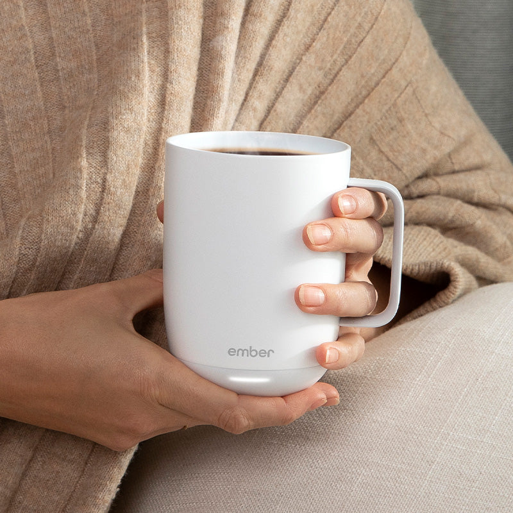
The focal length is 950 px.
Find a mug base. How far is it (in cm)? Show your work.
Location: (260, 379)
Endpoints: (181, 361), (316, 381)
Size in pixels = sqrt((316 - 181)^2 + (381 - 361)^2) = 136 px
Physical size: about 6.4 cm
Distance = focal length * physical size / size in pixels = 950 * 6.4 / 136 = 44.7 cm
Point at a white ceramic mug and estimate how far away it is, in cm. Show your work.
Location: (256, 256)
Endpoints: (250, 393), (260, 133)
Size in pixels = sqrt((260 - 250)^2 + (393 - 133)^2) = 260 px
Physical size: about 11.7 cm
Distance = focal length * physical size / size in pixels = 950 * 11.7 / 260 = 42.8 cm
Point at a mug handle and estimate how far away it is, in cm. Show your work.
Location: (395, 255)
Endpoints: (381, 324), (387, 182)
Size in pixels = sqrt((387 - 381)^2 + (324 - 182)^2) = 142 px
Physical size: about 6.9 cm
Distance = focal length * physical size / size in pixels = 950 * 6.9 / 142 = 46.2 cm
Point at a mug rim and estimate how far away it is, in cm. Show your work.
Location: (257, 143)
Endpoints: (167, 139), (349, 147)
Size in pixels = sqrt((349 - 167)^2 + (147 - 139)^2) = 182 px
Physical size: about 9.0 cm
Distance = focal length * physical size / size in pixels = 950 * 9.0 / 182 = 47.0 cm
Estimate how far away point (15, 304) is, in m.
0.512
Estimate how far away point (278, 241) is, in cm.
41.7
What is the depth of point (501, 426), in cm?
48.9
